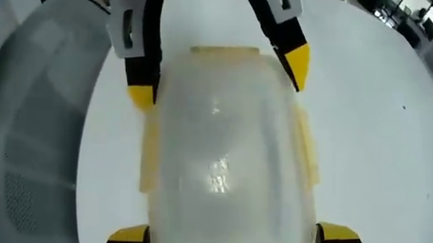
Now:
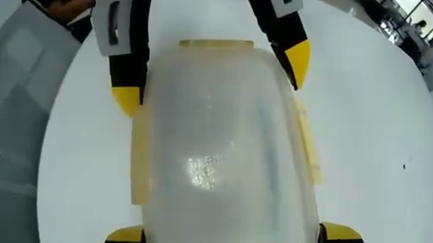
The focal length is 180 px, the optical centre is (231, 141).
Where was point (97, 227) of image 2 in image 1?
hidden
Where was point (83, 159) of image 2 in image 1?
hidden
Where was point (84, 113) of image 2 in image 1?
hidden
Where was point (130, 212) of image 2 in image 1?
hidden
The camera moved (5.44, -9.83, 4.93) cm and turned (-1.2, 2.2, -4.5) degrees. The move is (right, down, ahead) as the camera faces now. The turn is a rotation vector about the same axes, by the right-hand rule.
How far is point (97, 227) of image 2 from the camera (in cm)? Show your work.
Same point in image 1: hidden, so can't triangulate
Depth ≈ 13.2 cm
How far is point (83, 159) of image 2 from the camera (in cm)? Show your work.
Same point in image 1: hidden, so can't triangulate
Depth ≈ 15.0 cm
